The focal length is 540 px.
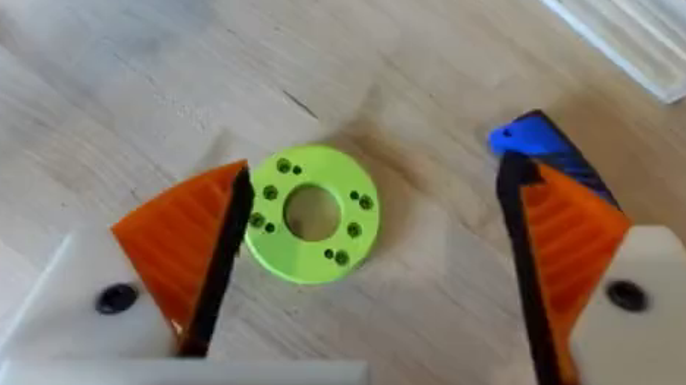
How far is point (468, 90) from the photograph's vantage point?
1.308 ft

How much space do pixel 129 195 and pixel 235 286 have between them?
0.303 ft

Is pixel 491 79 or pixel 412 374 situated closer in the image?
pixel 412 374

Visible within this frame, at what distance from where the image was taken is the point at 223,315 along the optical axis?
347 mm

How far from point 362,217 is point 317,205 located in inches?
1.28

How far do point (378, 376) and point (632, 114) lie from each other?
0.903ft

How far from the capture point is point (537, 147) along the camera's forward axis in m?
0.355

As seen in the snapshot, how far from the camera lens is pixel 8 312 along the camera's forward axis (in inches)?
13.24

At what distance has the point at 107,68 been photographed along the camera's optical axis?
37.8cm

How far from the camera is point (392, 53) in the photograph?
0.401 m

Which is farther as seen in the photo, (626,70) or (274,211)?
(626,70)

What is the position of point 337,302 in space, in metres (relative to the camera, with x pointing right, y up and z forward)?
(-0.003, -0.072, 0.355)

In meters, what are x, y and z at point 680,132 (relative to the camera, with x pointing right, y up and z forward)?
(0.263, 0.047, 0.407)

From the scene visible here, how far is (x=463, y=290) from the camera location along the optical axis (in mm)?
364

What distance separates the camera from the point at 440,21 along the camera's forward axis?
0.411 metres

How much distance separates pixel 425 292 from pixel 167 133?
206 mm

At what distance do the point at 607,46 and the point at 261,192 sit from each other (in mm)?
293

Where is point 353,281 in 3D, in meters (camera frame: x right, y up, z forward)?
(0.007, -0.059, 0.359)

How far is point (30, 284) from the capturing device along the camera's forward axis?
1.118ft

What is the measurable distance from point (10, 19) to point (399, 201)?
303mm

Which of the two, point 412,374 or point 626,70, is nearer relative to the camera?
point 412,374
